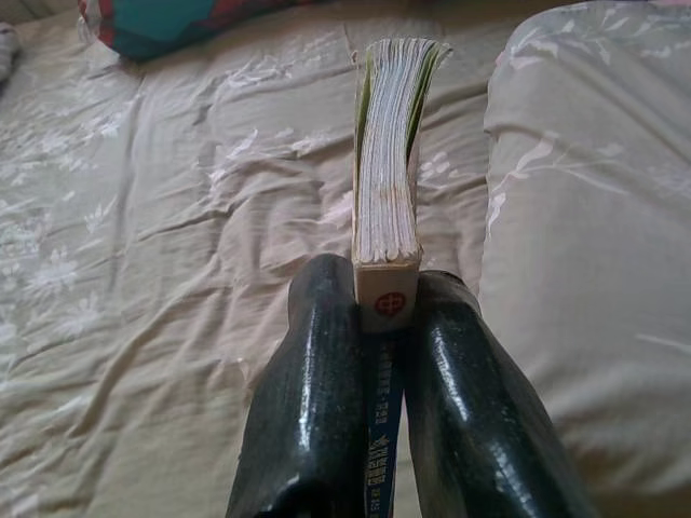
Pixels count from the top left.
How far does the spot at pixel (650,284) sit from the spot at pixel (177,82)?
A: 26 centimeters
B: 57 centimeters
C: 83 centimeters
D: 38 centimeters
C: 83 centimeters
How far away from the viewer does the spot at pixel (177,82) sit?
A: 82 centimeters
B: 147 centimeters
A: 82 centimeters
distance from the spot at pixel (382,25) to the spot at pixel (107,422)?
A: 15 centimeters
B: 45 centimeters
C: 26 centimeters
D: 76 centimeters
D: 76 centimeters
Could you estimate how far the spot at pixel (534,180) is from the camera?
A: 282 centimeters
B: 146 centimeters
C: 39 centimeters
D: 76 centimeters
C: 39 centimeters
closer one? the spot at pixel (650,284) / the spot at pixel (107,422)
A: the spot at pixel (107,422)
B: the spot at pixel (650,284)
B: the spot at pixel (650,284)
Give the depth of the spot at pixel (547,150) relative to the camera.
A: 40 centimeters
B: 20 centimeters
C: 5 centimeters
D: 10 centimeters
A: 40 centimeters
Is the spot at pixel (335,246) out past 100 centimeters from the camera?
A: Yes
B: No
B: No
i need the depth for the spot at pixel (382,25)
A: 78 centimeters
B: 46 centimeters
A: 78 centimeters
